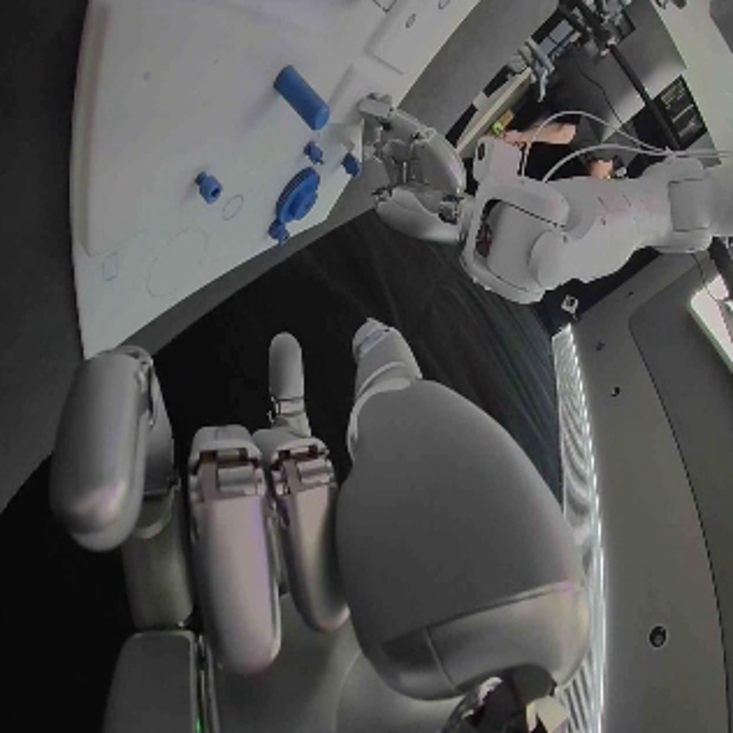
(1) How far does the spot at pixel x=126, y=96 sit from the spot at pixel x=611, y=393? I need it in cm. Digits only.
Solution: 357
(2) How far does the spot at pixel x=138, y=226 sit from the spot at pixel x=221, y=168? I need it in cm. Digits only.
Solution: 6
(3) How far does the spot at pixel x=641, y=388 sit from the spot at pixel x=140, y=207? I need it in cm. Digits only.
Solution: 342
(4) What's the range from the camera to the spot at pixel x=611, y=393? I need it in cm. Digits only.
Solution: 258
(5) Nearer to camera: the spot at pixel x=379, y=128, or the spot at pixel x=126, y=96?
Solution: spot at pixel x=126, y=96
